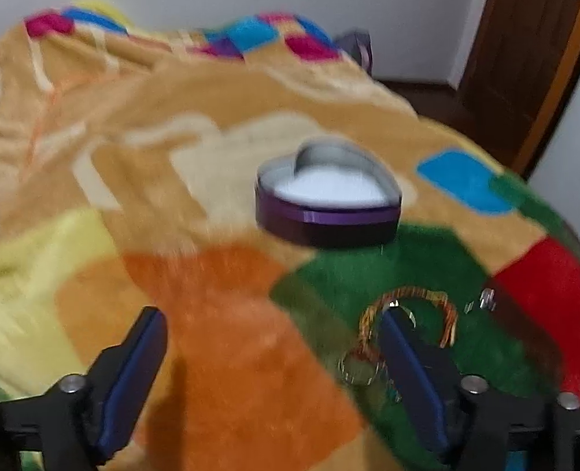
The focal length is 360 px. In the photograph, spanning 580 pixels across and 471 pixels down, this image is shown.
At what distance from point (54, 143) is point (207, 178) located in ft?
0.801

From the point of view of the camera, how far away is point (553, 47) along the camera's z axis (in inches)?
48.66

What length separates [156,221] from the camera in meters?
0.208

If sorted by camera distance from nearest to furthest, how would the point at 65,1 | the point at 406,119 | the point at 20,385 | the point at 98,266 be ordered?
the point at 20,385 < the point at 98,266 < the point at 406,119 < the point at 65,1

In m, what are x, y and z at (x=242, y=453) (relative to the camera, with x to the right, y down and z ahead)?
(-0.018, 0.087, 0.122)

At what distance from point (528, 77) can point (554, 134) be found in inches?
31.12

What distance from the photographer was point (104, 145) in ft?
0.884

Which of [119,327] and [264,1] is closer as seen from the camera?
[119,327]

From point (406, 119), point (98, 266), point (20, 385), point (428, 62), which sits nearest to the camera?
point (20, 385)

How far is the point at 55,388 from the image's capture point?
0.068m

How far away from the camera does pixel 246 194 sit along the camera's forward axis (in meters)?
0.270

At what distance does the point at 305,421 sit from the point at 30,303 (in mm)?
139

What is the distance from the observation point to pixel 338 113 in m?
0.371

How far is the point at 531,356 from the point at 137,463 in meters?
0.228

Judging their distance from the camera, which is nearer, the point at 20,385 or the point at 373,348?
the point at 20,385

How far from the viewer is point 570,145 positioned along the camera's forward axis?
0.897m

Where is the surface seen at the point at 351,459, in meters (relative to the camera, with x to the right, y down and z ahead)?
(0.028, 0.098, 0.132)

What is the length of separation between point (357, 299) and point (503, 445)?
0.511ft

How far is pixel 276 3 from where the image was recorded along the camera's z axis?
130.9cm

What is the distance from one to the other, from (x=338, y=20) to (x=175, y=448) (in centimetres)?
178.0

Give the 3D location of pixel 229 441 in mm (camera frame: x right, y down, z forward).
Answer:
(-23, 83, 124)

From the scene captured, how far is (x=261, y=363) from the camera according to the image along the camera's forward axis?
0.151m

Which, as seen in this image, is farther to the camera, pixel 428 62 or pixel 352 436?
pixel 428 62
